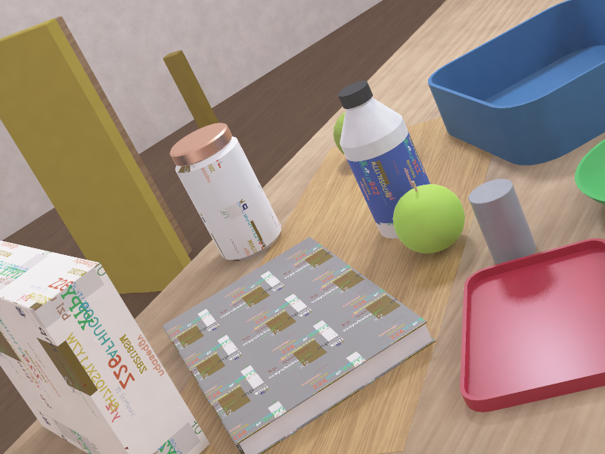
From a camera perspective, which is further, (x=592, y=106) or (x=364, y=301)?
(x=592, y=106)

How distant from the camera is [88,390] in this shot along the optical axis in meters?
0.66

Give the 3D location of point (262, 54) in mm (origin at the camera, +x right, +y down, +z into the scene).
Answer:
(-204, -887, 4758)

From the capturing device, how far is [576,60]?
108.0 centimetres

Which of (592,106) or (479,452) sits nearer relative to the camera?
(479,452)

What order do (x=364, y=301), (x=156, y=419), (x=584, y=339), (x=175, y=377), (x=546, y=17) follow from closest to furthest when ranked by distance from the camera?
(x=584, y=339) → (x=156, y=419) → (x=364, y=301) → (x=175, y=377) → (x=546, y=17)

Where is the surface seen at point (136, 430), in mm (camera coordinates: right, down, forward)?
(-122, 150, 683)

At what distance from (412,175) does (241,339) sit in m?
0.22

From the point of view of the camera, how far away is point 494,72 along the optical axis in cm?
108.7

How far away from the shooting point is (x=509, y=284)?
2.409 feet

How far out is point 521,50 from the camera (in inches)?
42.84

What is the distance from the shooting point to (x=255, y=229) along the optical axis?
98.1 cm

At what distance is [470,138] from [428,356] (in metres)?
0.36

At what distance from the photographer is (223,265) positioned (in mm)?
1011

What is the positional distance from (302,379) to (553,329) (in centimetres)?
19.0

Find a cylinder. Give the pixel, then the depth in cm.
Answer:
[502,220], 74.4 cm

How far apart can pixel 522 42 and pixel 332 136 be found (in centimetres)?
27.6

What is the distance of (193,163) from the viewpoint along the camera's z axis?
37.36 inches

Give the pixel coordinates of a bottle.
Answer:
(379, 153)
